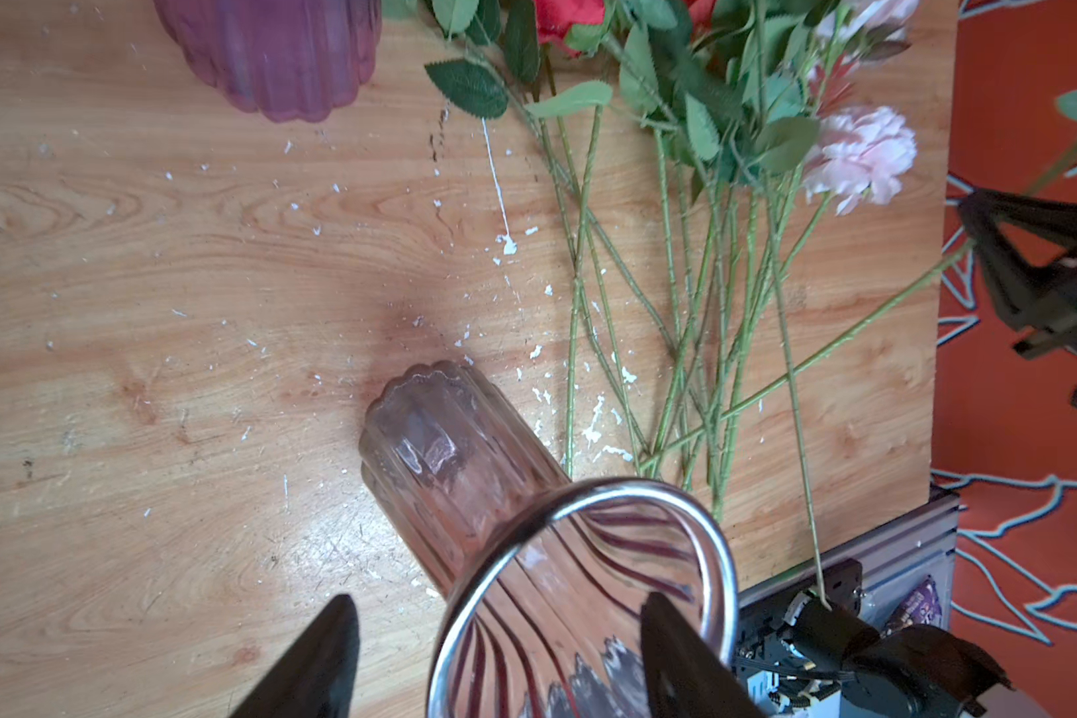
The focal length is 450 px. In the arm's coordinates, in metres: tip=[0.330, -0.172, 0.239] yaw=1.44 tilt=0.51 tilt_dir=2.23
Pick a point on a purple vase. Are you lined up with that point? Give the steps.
Purple vase: at (276, 42)
Going straight down, the gripper lands at: (473, 588)
Gap right in the image ~ -0.042 m
Gap up in the image ~ 0.168 m
Image right, in the arm's axes = (cos(yaw), sin(yaw)) = (cos(1.44), sin(1.44)) = (0.130, 0.991)
Image up, in the arm's axes = (-sin(yaw), cos(yaw)) = (-0.991, 0.130)
Move = gap right * image right + gap up * image up = -0.042 * (0.130, 0.991) + 0.168 * (-0.991, 0.130) = (-0.172, -0.020) m
New position = tip + move = (0.330, -0.172) + (-0.172, -0.020) = (0.158, -0.192) m
Distance to move = sqrt((-0.172)**2 + (-0.020)**2) = 0.173 m
Lined up (within 0.02 m)? 0.173 >= 0.02, so no
